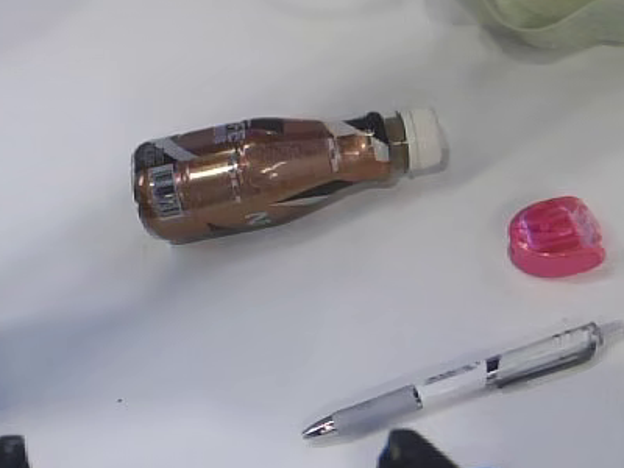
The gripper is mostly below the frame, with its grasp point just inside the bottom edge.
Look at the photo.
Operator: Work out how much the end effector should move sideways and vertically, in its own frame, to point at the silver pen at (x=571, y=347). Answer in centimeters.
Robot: It's 16.9 cm right and 8.9 cm down in the gripper's frame.
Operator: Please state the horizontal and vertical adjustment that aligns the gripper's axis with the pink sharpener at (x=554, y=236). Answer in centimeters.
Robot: You'd move 17.4 cm right and 5.3 cm down.
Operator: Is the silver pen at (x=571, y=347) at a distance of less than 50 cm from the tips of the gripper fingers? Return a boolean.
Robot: True
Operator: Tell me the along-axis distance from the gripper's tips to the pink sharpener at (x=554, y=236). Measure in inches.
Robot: Close to 9.4 in.
